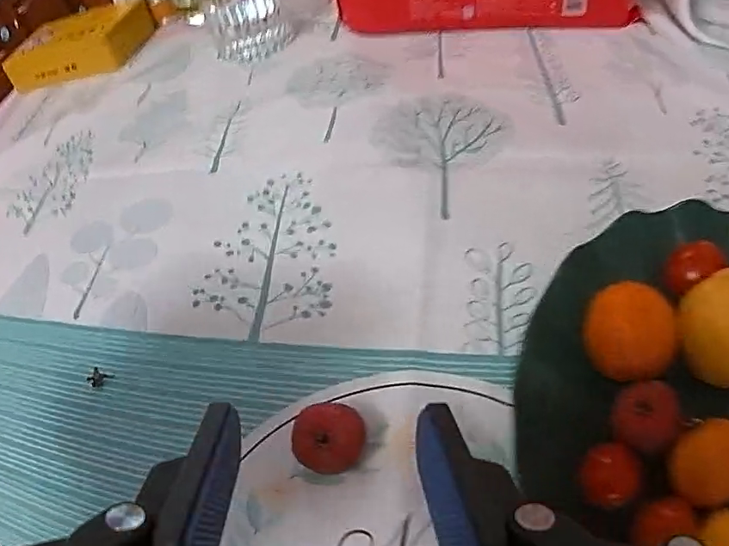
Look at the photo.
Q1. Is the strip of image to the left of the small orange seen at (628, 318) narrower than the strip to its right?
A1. no

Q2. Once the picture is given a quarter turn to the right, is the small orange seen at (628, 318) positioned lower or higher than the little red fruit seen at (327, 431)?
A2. lower

